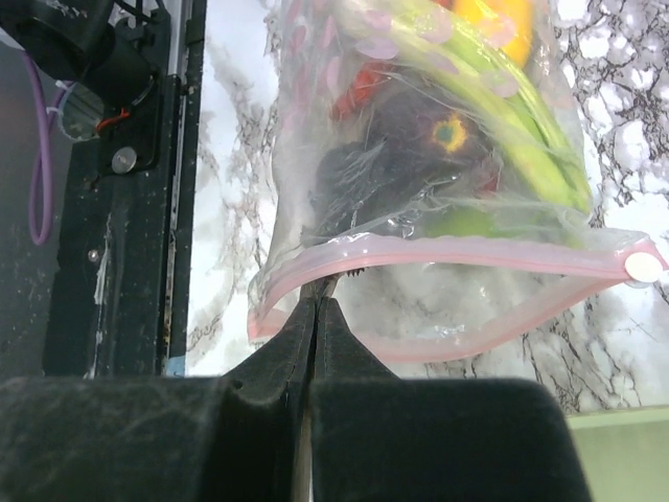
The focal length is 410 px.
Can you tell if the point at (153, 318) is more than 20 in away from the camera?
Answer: No.
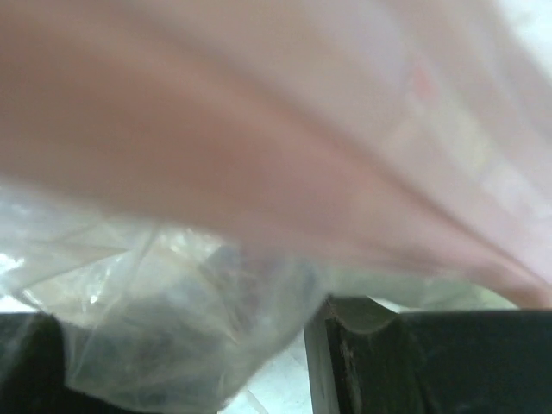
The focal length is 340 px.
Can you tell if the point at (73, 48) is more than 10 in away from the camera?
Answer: No.
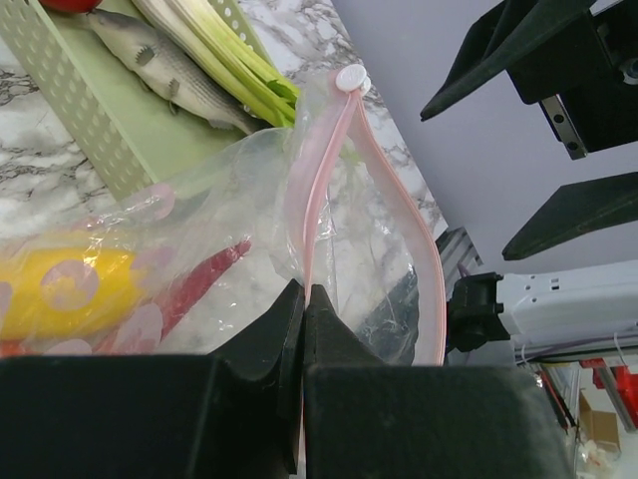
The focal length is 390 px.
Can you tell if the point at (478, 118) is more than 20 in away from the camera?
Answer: Yes.
